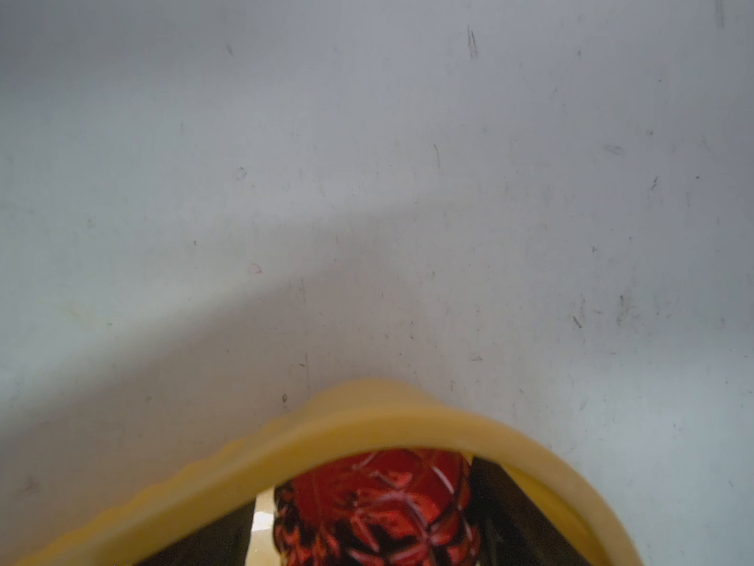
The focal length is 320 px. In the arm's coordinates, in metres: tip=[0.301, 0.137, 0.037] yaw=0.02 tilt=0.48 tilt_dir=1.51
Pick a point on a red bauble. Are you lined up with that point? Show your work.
Red bauble: pixel (379, 503)
Going straight down, the gripper lands at: (348, 473)
Gap right in the picture ≈ 0.005 m
Gap up in the picture ≈ 0.004 m
Picture right, in the arm's axes = (cos(yaw), sin(yaw)) = (cos(0.02), sin(0.02)) = (1.000, 0.020)
Picture up, in the arm's axes = (-sin(yaw), cos(yaw)) = (-0.020, 1.000)
Move = gap right * picture right + gap up * picture up = 0.005 * (1.000, 0.020) + 0.004 * (-0.020, 1.000) = (0.005, 0.004) m
Target = tip + move = (0.301, 0.137) + (0.005, 0.004) = (0.306, 0.141) m
Length of the move = sqrt(0.005^2 + 0.004^2) = 0.006 m
Lined up (within 0.02 m)? 0.006 < 0.02, so yes
